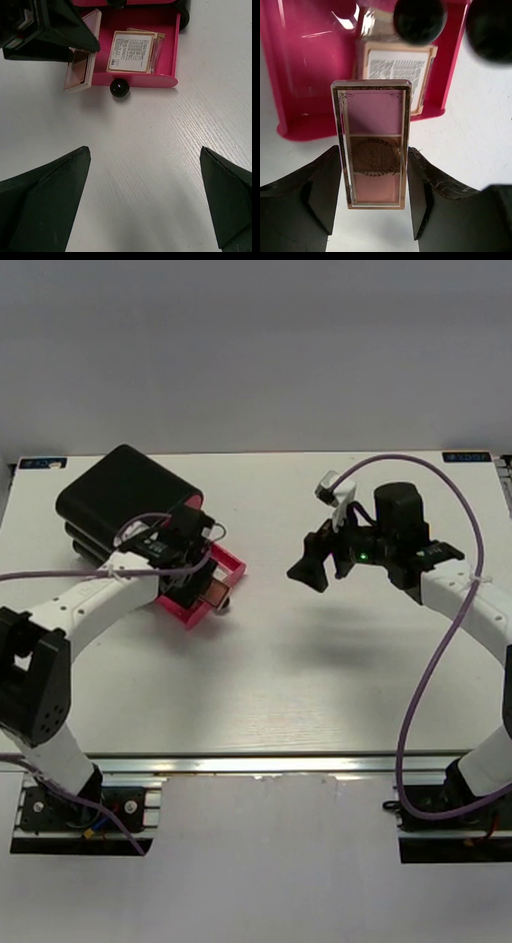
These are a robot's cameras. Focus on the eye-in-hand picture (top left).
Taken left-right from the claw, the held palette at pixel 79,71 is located 8.5 cm to the left.
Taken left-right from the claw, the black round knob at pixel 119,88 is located 4.7 cm to the left.
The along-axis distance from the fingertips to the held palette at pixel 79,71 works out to 13.2 cm.
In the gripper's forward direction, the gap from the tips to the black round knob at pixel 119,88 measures 16.4 cm.
